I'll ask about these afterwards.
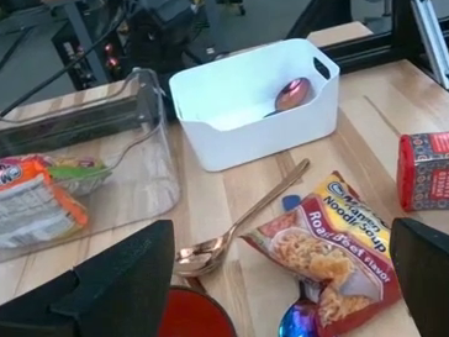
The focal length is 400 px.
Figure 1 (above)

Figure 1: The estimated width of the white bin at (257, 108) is 186 millimeters.
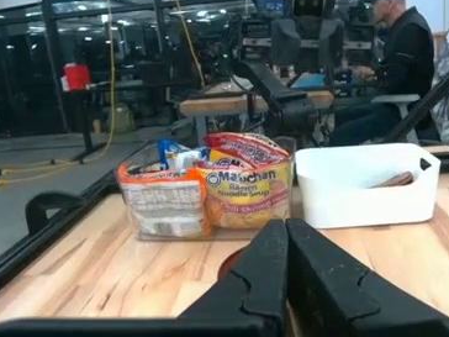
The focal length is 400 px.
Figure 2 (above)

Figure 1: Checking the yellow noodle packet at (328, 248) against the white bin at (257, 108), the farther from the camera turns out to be the white bin.
